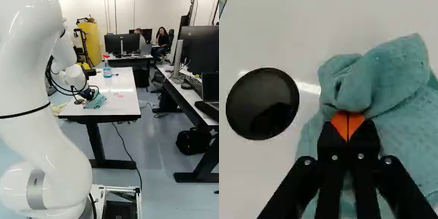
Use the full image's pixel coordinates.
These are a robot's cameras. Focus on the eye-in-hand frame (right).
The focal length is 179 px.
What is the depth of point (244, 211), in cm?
18.7
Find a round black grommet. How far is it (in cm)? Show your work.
Position in the image: (263, 104)
Endpoints: (226, 103), (298, 103)
Apparent size = 298 - 226 = 72 px
Physical size ≈ 9.0 cm
Distance = focal length × physical size / apparent size = 179 × 9.0 / 72 = 22.4 cm
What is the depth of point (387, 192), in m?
0.116
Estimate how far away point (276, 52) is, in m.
0.237
